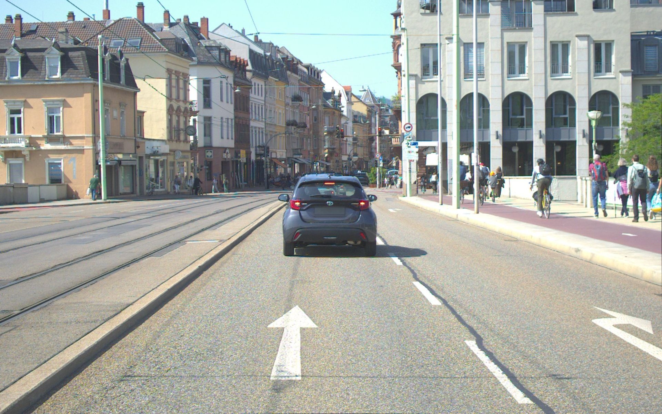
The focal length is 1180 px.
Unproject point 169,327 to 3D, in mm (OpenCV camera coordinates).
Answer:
(-1578, 1230, 11688)

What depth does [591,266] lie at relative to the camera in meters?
19.8

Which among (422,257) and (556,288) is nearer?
(556,288)

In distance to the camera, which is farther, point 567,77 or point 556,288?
point 567,77

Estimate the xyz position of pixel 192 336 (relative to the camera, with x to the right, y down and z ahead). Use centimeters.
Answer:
(-128, 124, 1110)

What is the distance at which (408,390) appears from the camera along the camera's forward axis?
27.3ft

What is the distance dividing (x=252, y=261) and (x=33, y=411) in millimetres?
13109

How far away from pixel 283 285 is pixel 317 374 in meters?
7.33

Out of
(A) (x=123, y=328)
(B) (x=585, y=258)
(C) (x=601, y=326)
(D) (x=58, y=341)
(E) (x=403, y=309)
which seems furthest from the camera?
(B) (x=585, y=258)

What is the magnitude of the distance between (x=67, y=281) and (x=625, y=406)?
1003cm

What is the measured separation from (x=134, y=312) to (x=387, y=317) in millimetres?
2652

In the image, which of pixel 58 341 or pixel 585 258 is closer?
pixel 58 341

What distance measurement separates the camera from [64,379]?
8.41 metres

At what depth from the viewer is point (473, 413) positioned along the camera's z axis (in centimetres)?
765

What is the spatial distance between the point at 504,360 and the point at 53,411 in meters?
3.86

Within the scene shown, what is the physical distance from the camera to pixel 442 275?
1790 centimetres

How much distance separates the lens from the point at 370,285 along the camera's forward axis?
16224 mm

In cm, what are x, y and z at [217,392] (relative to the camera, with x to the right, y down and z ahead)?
(-78, 131, 825)

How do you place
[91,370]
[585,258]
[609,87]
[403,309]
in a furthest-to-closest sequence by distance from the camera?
[609,87]
[585,258]
[403,309]
[91,370]

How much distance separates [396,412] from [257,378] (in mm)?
1540

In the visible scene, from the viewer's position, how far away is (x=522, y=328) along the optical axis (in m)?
11.8

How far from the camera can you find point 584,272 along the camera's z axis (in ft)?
60.5

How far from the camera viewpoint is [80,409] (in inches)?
299
